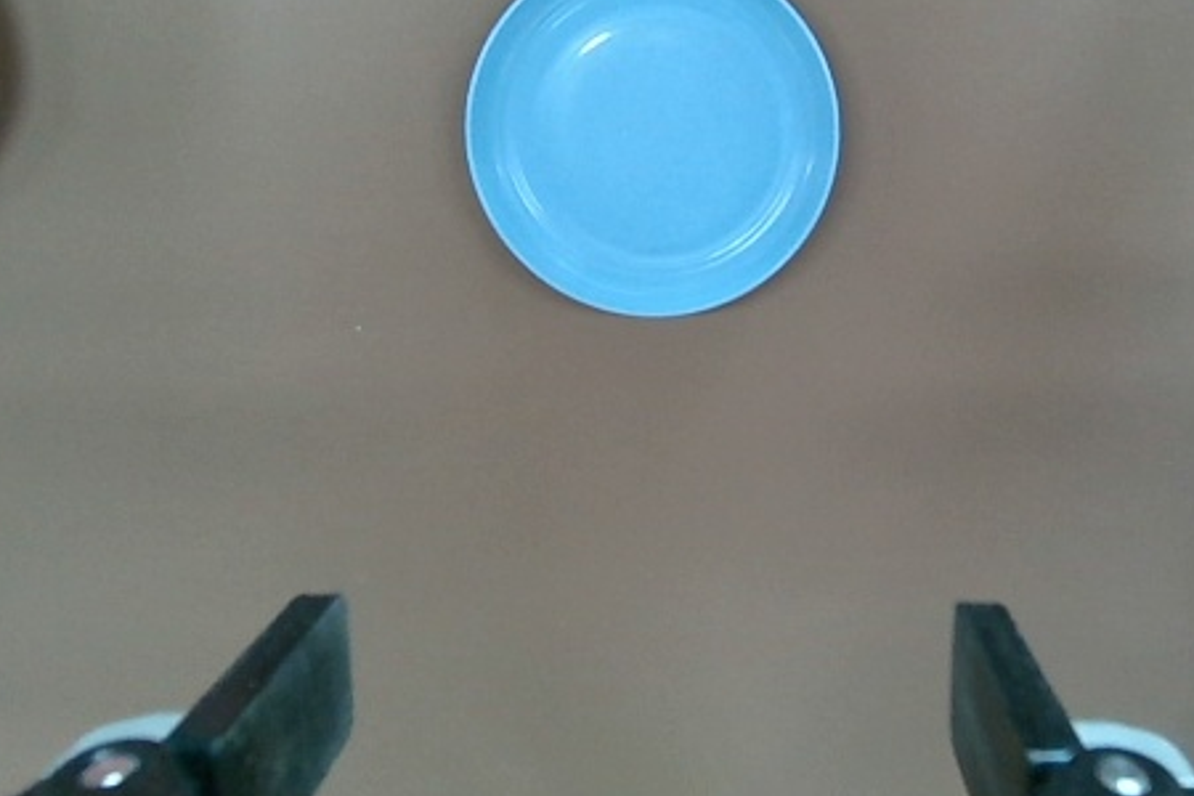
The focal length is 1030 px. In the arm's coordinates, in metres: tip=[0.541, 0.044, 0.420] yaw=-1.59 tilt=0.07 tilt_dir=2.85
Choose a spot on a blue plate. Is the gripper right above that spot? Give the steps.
Blue plate: at (656, 131)
Spot straight below the gripper: (715, 225)
Gap right in the image: about -0.032 m
Gap up in the image: about 0.052 m
Image right, in the arm's axes = (cos(yaw), sin(yaw)) = (cos(-1.59), sin(-1.59)) = (-0.019, -1.000)
Image up, in the arm's axes = (-sin(yaw), cos(yaw)) = (1.000, -0.019)
Move = gap right * image right + gap up * image up = -0.032 * (-0.019, -1.000) + 0.052 * (1.000, -0.019) = (0.053, 0.031) m
New position = tip + move = (0.541, 0.044) + (0.053, 0.031) = (0.594, 0.075) m
Distance to move = sqrt(0.053^2 + 0.031^2) = 0.061 m
Lined up (within 0.02 m)? 0.061 >= 0.02, so no
